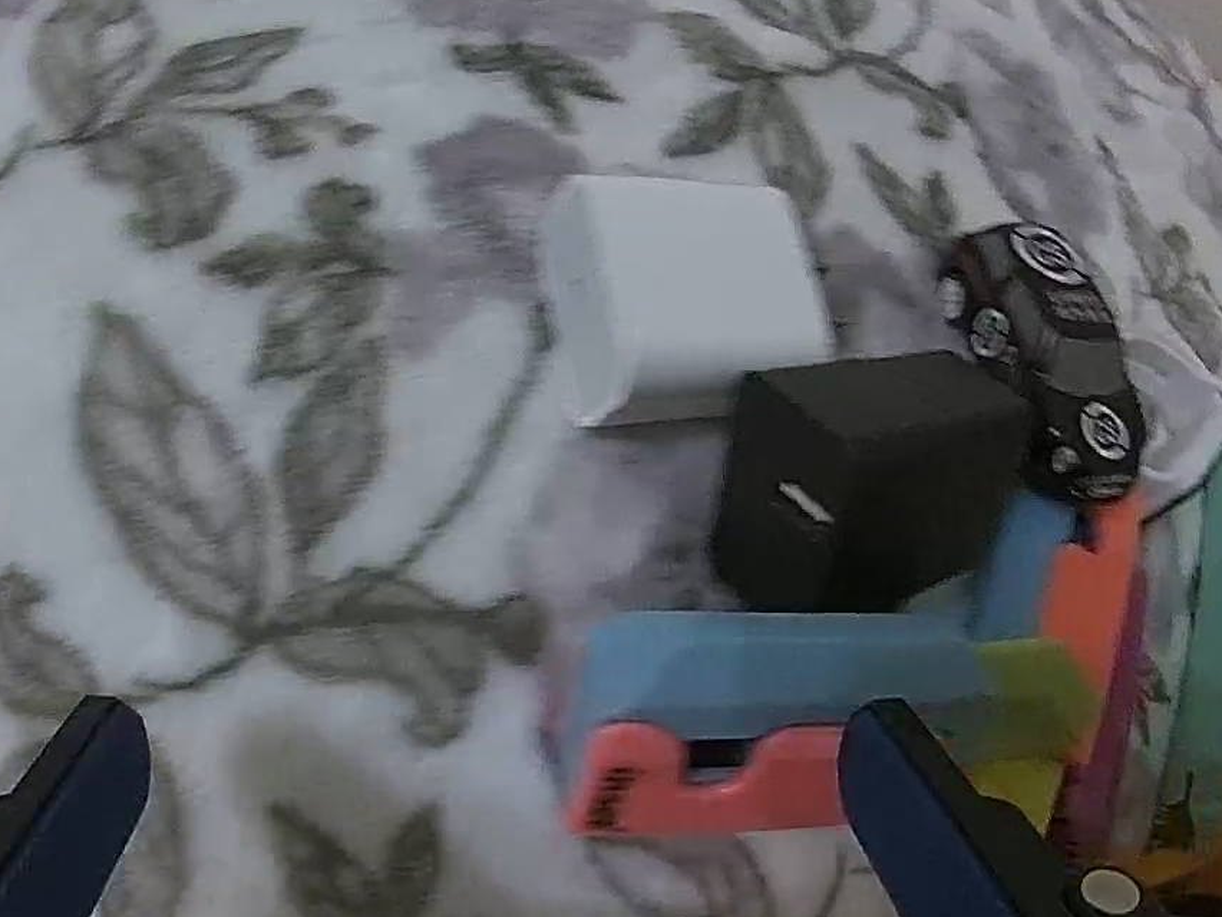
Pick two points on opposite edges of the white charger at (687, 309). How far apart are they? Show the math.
Actual span: about 4.3 cm
Endpoints: (676, 178), (697, 420)
Span in pixels = sqrt((697 - 676)^2 + (420 - 178)^2) = 243 px
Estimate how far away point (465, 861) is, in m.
0.13
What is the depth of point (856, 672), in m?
0.12
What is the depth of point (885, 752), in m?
0.10
